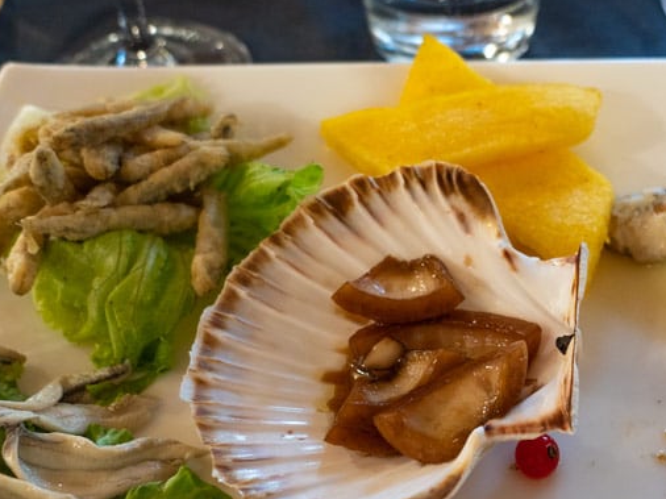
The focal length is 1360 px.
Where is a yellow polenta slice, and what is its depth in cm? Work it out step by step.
Pixel: (463, 128)
Edges: (325, 140), (600, 108)
Apparent size = √((600 − 325)² + (140 − 108)²) = 277 px
Real size ≈ 8.2 cm
Depth = focal length × real size / apparent size = 1360 × 8.2 / 277 = 40.3 cm
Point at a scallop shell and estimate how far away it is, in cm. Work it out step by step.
Pixel: (312, 333)
Edges: (217, 478), (502, 229)
Apparent size = √((502 − 217)² + (478 − 229)²) = 378 px
Real size ≈ 10.0 cm
Depth = focal length × real size / apparent size = 1360 × 10.0 / 378 = 36.0 cm
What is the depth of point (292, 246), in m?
0.377
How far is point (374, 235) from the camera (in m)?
0.379
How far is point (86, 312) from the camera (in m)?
0.379
